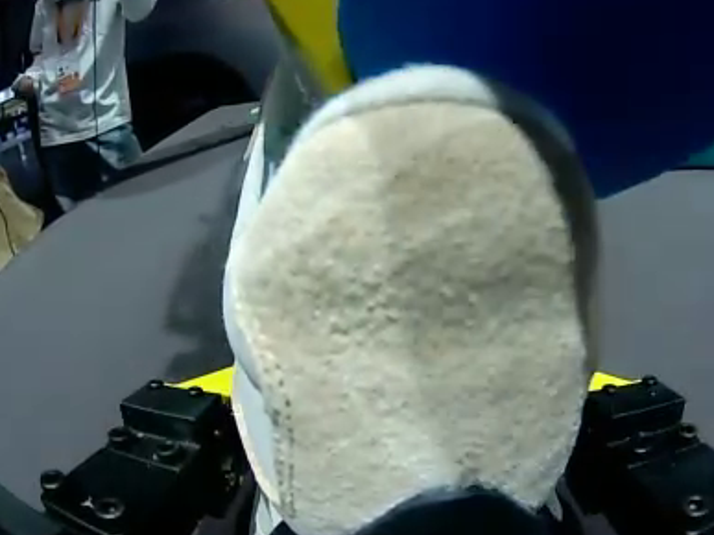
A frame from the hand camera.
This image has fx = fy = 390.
**Could you estimate how far the spot at (203,443) is from the camera?
[a] 10 inches [b] 1 inch [c] 3 inches [d] 5 inches**
c

**Identify the one closer to the camera: the spot at (141,331) or the spot at (146,59).
[a] the spot at (146,59) [b] the spot at (141,331)**
b

**Let me know the depth of the spot at (679,432). Round it.**
2 inches

**Given 5 inches, is the spot at (124,329) nearer the camera than that?
[a] Yes [b] No**
b

**camera to the spot at (272,43) distance pls
[a] 56 inches [b] 84 inches [c] 127 inches**
b

**Taking 5.1 inches as the threshold, is the spot at (659,412) beyond it from the camera?
[a] No [b] Yes**
a

